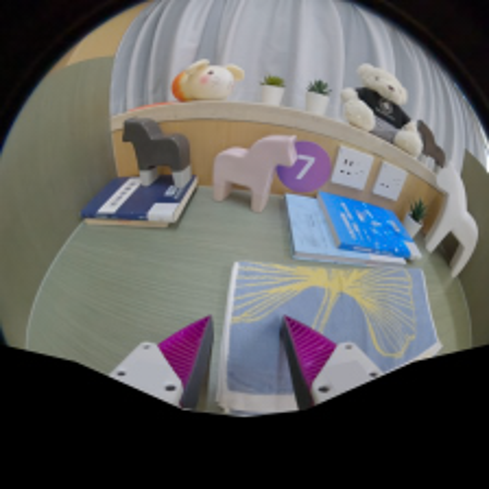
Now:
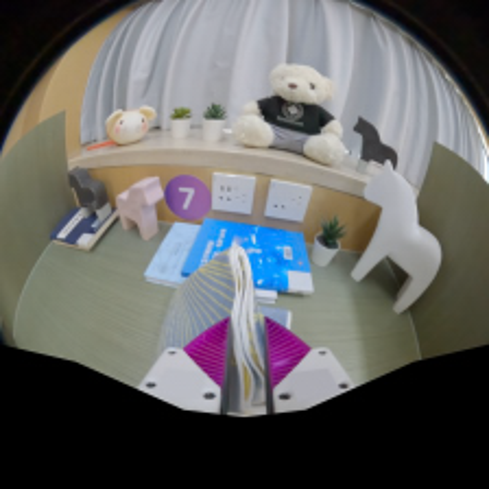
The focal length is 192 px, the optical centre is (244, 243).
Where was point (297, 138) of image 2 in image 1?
[390, 129]
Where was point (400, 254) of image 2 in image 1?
[458, 230]
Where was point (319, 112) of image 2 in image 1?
[401, 112]
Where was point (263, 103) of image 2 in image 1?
[360, 93]
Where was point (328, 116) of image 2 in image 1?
[407, 117]
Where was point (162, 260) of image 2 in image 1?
[305, 233]
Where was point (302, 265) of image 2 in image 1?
[407, 236]
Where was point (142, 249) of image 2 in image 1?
[262, 223]
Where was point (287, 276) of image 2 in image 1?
[406, 245]
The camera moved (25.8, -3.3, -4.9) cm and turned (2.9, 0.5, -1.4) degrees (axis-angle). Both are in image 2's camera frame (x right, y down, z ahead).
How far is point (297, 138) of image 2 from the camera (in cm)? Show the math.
In image 1: (390, 129)
Lens distortion: too large to triangulate
Depth by eye ≈ 37.2 cm
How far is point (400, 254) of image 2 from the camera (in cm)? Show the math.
In image 1: (458, 230)
Lens distortion: too large to triangulate
Depth by eye ≈ 28.0 cm
